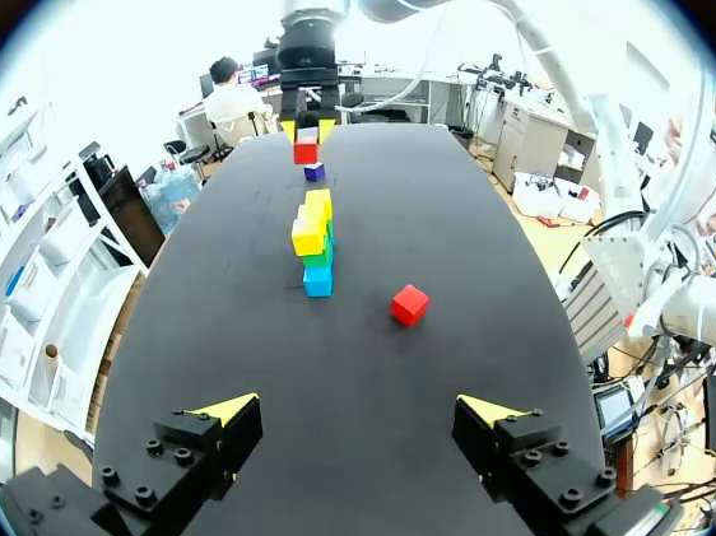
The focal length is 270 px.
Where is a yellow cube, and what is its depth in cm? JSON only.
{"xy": [308, 238], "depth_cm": 28.1}
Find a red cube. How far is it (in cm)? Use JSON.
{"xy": [410, 304], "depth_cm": 29.1}
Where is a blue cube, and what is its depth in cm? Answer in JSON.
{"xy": [316, 276], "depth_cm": 31.8}
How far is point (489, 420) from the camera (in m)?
0.076
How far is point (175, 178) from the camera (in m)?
1.574
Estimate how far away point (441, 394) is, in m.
0.257
